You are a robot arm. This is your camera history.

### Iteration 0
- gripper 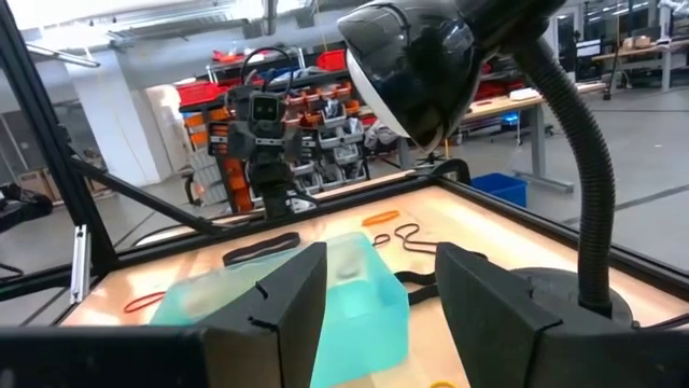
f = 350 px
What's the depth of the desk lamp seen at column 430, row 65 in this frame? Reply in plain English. About 0.25 m from the camera.
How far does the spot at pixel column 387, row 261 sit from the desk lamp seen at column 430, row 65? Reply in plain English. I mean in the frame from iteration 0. Looks like 0.33 m.

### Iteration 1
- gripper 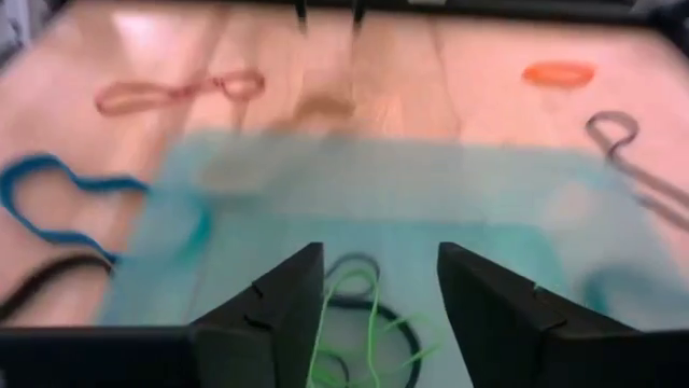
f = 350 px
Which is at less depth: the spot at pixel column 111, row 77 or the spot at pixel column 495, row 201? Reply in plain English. The nearer one is the spot at pixel column 495, row 201.
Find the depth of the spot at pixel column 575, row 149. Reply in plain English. It's about 0.30 m away.
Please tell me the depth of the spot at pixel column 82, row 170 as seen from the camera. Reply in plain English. About 0.25 m from the camera.

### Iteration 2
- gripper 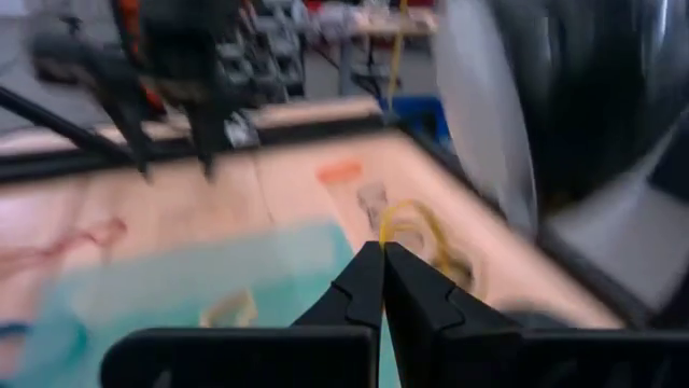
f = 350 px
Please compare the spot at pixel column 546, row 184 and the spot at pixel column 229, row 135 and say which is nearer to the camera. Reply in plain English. Pretty sure it's the spot at pixel column 546, row 184.

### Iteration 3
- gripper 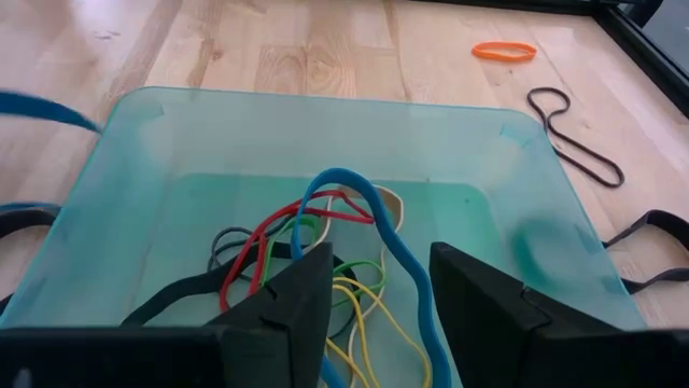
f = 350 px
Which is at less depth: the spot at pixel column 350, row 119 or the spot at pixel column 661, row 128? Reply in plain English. The nearer one is the spot at pixel column 350, row 119.
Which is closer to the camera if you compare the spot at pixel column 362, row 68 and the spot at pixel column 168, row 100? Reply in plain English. The spot at pixel column 168, row 100 is nearer the lens.
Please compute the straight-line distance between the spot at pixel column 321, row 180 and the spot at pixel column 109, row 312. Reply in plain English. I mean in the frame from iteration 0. It comes to 1.99 m.
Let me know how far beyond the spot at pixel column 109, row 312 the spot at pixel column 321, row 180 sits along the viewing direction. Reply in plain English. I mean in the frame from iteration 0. 1.96 m farther.
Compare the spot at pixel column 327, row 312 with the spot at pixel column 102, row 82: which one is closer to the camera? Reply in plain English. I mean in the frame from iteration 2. That's the spot at pixel column 327, row 312.
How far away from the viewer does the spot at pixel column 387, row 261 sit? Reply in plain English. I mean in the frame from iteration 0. Looks like 0.51 m.
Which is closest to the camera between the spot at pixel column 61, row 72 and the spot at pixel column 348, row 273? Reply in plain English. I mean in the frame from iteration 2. Should be the spot at pixel column 348, row 273.
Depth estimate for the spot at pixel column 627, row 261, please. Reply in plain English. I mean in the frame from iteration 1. I'd estimate 0.24 m.
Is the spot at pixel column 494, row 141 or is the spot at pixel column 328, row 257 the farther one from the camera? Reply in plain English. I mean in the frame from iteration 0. The spot at pixel column 494, row 141 is the farther one.
